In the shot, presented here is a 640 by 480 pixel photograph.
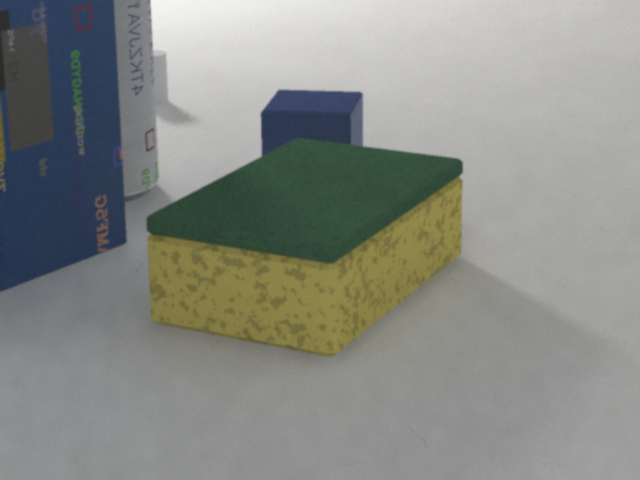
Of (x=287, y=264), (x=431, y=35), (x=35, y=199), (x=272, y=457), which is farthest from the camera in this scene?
(x=431, y=35)

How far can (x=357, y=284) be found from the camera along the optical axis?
514mm

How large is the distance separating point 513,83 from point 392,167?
0.30 meters

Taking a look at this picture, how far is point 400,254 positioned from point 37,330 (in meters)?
0.13

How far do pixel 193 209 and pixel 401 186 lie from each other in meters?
0.07

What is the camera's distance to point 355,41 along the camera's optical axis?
964mm

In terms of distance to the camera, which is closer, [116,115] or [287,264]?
[287,264]

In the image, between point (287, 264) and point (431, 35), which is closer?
point (287, 264)

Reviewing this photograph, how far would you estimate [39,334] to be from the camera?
0.53m

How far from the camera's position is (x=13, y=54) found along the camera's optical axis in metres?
0.55

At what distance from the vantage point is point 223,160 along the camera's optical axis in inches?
28.48

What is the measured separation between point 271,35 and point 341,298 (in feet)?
1.65

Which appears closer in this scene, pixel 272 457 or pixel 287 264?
pixel 272 457

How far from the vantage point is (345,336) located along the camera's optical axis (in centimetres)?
51.1

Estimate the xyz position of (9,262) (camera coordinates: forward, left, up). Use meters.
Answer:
(0.567, 0.111, -0.008)

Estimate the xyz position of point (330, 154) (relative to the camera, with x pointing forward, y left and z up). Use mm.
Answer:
(593, -4, 32)

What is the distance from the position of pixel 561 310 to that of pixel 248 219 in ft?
0.37

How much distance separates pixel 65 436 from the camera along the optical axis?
0.46 metres

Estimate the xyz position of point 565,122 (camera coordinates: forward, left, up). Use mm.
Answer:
(780, -121, 58)

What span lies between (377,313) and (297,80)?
1.173 ft

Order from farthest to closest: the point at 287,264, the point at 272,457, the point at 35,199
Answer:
the point at 35,199 > the point at 287,264 > the point at 272,457

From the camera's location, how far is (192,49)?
37.31 inches

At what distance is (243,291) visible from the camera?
51.5cm
